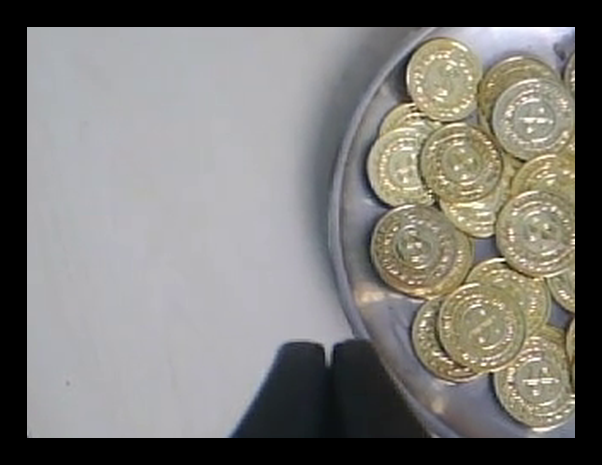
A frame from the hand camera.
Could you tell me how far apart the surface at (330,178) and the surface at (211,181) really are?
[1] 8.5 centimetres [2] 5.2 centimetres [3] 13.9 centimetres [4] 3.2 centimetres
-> 2
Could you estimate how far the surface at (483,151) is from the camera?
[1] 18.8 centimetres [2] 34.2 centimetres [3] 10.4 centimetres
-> 2
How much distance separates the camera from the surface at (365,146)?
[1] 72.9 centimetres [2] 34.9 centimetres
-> 2
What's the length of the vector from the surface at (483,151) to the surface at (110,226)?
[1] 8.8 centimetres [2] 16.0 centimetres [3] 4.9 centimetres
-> 2
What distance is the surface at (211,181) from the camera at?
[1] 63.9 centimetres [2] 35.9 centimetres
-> 2
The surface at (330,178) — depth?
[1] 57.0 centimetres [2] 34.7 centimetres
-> 2
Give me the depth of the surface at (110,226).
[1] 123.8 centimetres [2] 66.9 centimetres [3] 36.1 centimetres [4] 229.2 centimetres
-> 3
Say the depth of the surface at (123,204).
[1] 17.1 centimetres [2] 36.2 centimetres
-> 2
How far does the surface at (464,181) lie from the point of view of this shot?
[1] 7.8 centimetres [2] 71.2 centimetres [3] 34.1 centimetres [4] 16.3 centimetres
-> 3
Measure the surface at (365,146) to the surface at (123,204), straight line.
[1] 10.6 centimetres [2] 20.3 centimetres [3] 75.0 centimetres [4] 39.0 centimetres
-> 1
